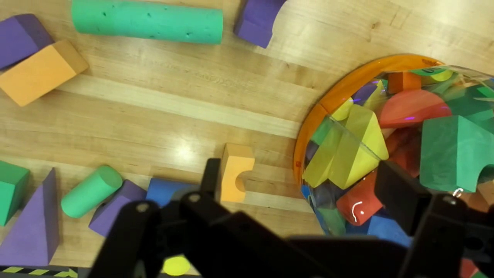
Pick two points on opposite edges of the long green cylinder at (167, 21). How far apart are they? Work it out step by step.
True size ~ 15.5 cm
Endpoints: (72, 14), (222, 26)
Size in the image = sqrt((222 - 72)**2 + (26 - 14)**2) = 150 px
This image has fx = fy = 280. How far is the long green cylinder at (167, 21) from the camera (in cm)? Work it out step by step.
Depth = focal length * true size / size in the image = 280 * 15.5 / 150 = 28.9 cm
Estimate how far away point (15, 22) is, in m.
0.287
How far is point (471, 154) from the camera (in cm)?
28.4
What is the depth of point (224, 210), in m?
0.104
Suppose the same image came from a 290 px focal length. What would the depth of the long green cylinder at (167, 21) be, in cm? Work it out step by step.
Depth = focal length * true size / size in the image = 290 * 15.5 / 150 = 30.0 cm
